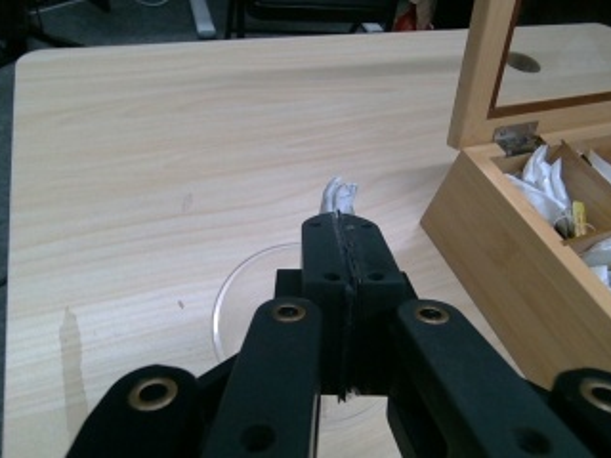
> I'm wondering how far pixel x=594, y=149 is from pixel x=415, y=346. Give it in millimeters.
Around 318 millimeters.
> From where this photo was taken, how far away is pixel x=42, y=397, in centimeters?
Estimated at 20.6 centimeters.
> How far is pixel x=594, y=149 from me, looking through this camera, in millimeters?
Pixel x=594, y=149 sits about 305 millimeters away.
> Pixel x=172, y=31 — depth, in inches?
About 66.4 inches.
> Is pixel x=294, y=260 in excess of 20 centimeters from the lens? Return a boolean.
True
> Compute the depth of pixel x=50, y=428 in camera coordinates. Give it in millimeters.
Estimated at 198 millimeters.
